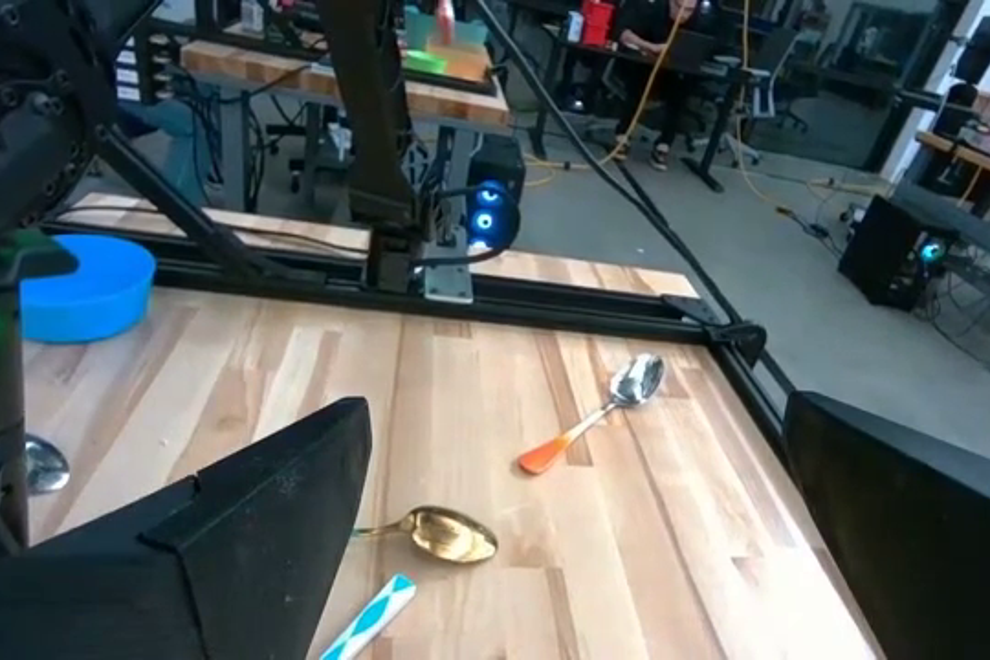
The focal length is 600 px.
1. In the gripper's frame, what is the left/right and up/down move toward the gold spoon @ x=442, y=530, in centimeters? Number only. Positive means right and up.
[-7.3, -20.7]
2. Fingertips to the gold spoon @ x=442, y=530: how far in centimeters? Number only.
31.4
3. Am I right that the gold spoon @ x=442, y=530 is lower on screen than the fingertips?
yes
